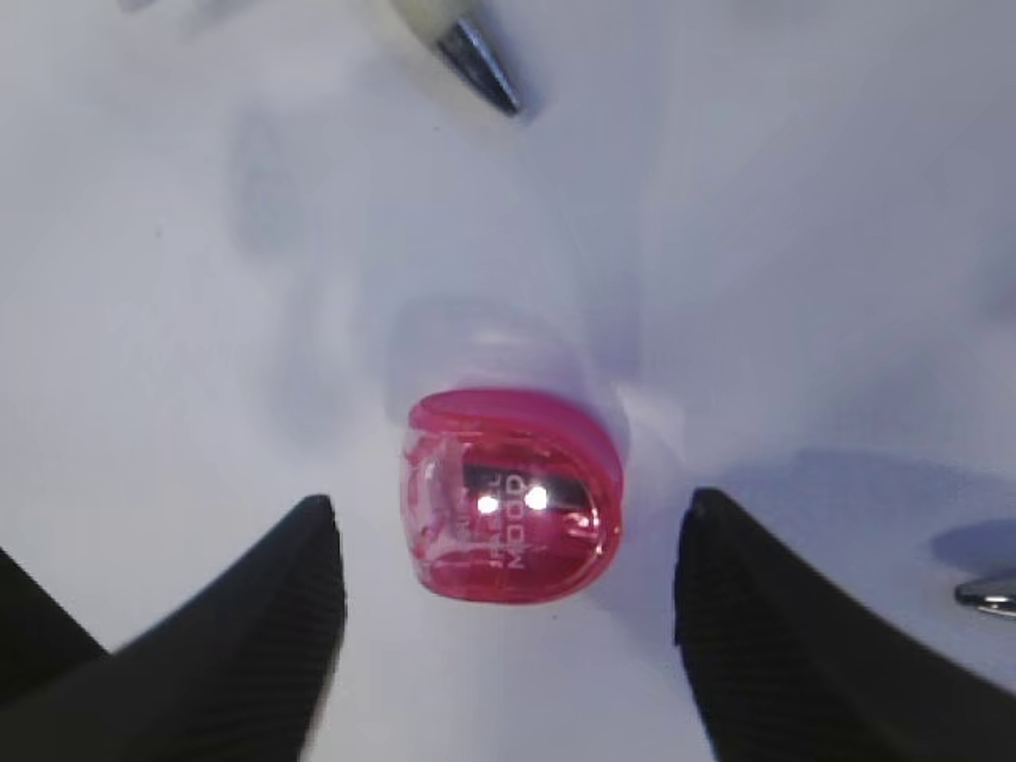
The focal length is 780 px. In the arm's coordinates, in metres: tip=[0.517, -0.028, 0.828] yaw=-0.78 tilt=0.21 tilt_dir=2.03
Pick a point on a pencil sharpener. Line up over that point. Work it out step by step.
Pencil sharpener: pixel (511, 515)
Where the gripper would land: (519, 465)
Gap right in the image: about -0.001 m
Gap up in the image: about -0.009 m
Image right, in the arm's axes = (cos(yaw), sin(yaw)) = (cos(-0.78), sin(-0.78)) = (0.711, -0.703)
Image up, in the arm's axes = (-sin(yaw), cos(yaw)) = (0.703, 0.711)
Move = gap right * image right + gap up * image up = -0.001 * (0.711, -0.703) + (-0.009) * (0.703, 0.711) = (-0.007, -0.006) m
Target = tip + move = (0.517, -0.028) + (-0.007, -0.006) = (0.510, -0.034) m
Length of the move = sqrt((-0.007)^2 + (-0.006)^2) = 0.009 m
Lined up already (within 0.02 m)? 0.009 < 0.02, so yes
